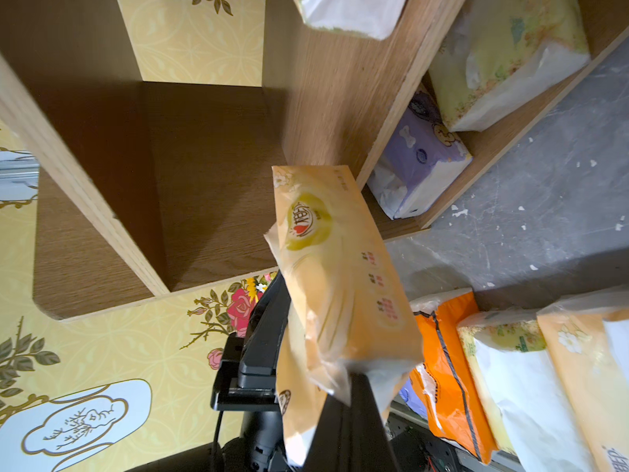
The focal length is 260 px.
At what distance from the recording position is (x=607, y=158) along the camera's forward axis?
176mm

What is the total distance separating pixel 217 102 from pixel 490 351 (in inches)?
16.02

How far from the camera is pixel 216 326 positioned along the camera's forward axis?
728 millimetres

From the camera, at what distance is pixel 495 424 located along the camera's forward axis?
24.8 cm

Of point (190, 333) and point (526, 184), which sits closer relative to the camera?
point (526, 184)

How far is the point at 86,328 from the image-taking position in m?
0.66

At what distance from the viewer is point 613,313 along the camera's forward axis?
152 millimetres

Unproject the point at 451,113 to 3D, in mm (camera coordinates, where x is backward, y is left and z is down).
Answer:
(-220, -121, -101)

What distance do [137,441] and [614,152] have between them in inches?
35.32

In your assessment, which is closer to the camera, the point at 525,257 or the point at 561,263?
the point at 561,263

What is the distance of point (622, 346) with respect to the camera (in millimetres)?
145

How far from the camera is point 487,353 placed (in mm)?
222

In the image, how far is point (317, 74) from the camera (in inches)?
9.00

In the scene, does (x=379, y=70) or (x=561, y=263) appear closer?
(x=379, y=70)

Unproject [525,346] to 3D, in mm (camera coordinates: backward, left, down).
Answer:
(-201, -177, 86)

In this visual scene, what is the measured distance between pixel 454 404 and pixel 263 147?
358 millimetres

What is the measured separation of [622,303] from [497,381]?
0.11m

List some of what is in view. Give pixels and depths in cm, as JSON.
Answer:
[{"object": "pale yellow pack", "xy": [503, 61], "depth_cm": 17.3}, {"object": "lavender pack", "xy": [420, 164], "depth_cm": 25.6}]
